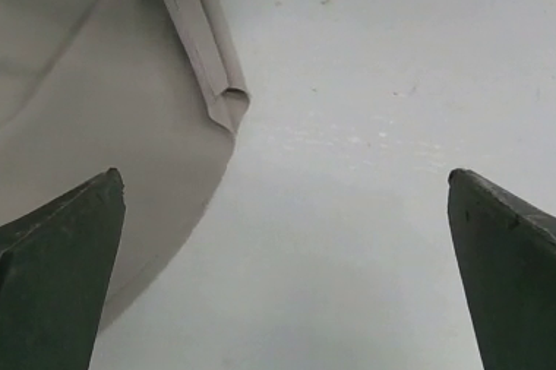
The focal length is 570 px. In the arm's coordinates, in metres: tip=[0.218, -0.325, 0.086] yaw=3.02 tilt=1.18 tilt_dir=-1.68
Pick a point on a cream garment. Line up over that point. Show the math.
Cream garment: at (56, 48)
Spot straight below the gripper: (289, 222)
Offset right in the image ≈ -0.098 m
Offset up in the image ≈ 0.072 m
Image right, in the arm's axes = (cos(yaw), sin(yaw)) = (cos(3.02), sin(3.02)) = (-0.993, 0.121)
Image up, in the arm's axes = (-sin(yaw), cos(yaw)) = (-0.121, -0.993)
Move = offset right * image right + offset up * image up = -0.098 * (-0.993, 0.121) + 0.072 * (-0.121, -0.993) = (0.089, -0.083) m
New position = tip + move = (0.218, -0.325) + (0.089, -0.083) = (0.307, -0.408) m
Length of the move = sqrt(0.089^2 + (-0.083)^2) = 0.122 m
Lined up before the move (within 0.02 m)? 0.122 >= 0.02, so no
